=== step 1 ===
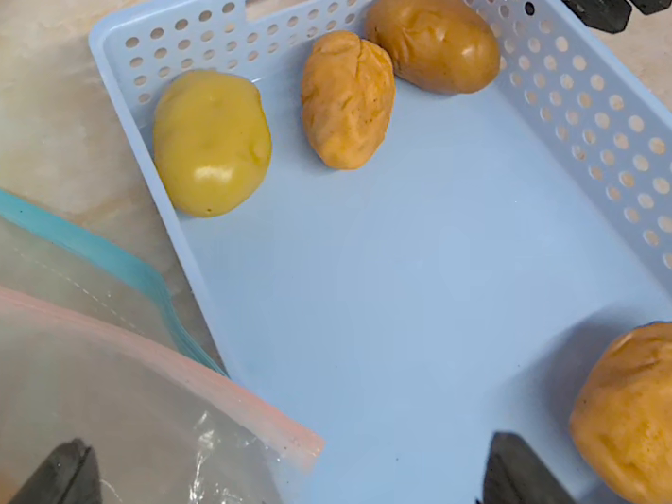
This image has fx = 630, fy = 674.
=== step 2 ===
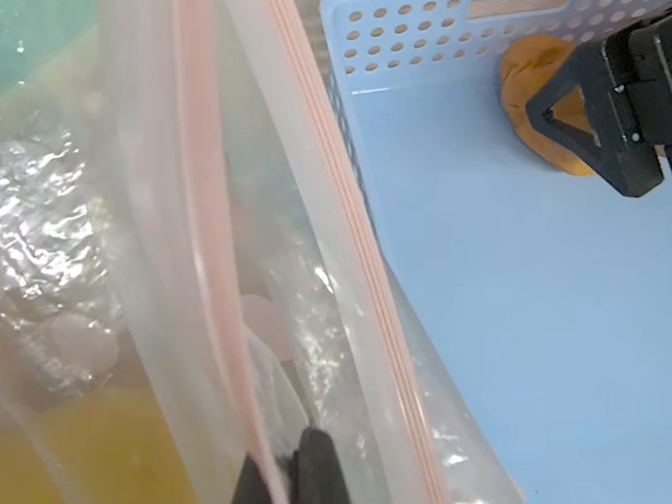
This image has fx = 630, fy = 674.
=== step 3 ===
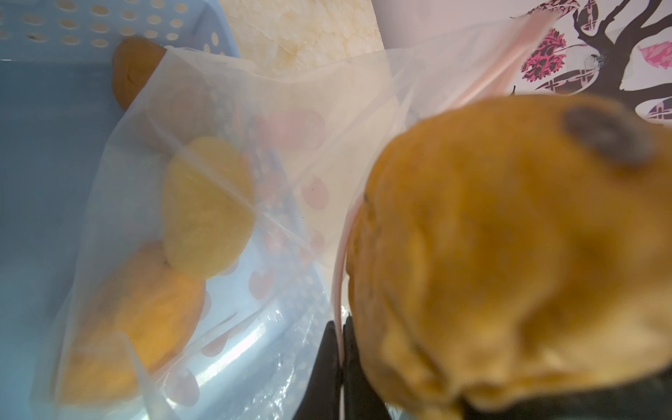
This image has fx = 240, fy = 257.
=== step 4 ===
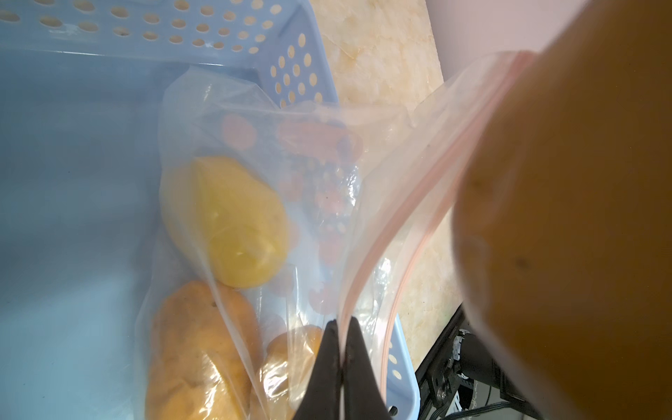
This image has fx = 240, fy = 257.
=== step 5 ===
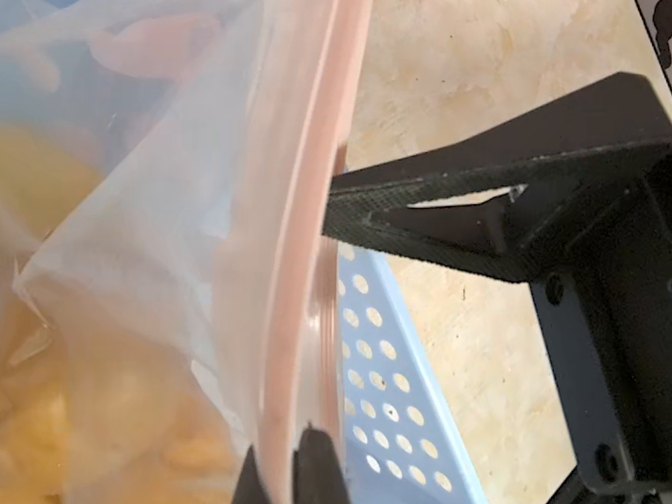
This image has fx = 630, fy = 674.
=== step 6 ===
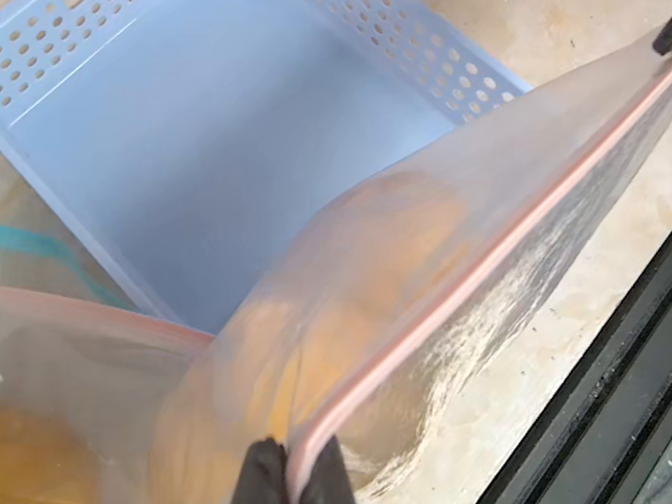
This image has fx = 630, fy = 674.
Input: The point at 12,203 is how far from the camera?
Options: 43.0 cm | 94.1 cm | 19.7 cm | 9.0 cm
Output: 43.0 cm
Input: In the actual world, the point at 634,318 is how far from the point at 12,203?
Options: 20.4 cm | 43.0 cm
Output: 43.0 cm
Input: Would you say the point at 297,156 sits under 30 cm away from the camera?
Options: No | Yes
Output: No
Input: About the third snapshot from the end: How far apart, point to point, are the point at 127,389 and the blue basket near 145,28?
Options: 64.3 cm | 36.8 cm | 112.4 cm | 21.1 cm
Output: 21.1 cm
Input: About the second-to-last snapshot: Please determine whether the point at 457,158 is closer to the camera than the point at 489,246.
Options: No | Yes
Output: Yes
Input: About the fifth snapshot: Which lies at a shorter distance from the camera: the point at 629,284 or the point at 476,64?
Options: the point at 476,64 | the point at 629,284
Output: the point at 629,284
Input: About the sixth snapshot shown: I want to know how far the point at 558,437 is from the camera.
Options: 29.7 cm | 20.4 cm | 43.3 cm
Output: 43.3 cm
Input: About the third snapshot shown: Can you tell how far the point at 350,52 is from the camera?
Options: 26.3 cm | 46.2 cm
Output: 46.2 cm
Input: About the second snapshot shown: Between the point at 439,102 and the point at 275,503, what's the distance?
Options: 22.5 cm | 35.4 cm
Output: 35.4 cm
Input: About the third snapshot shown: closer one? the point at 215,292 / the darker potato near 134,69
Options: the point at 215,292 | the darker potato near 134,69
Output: the darker potato near 134,69
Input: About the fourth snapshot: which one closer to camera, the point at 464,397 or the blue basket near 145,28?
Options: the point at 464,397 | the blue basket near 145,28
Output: the blue basket near 145,28
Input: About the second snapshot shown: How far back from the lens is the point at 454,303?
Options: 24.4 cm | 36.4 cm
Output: 36.4 cm
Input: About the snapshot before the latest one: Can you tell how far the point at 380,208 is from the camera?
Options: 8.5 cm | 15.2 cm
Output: 15.2 cm
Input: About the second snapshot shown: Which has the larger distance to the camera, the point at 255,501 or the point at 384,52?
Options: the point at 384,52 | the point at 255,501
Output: the point at 384,52
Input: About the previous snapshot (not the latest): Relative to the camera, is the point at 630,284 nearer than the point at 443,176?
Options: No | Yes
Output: No
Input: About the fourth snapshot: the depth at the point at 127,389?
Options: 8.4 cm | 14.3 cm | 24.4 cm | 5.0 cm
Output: 14.3 cm
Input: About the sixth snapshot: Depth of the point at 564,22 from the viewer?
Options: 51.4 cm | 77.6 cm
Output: 51.4 cm
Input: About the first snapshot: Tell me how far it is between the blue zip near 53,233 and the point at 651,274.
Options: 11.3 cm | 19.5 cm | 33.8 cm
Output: 33.8 cm
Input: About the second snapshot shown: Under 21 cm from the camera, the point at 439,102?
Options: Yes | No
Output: No
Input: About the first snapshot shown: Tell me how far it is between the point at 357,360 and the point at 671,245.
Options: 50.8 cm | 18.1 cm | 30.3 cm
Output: 18.1 cm
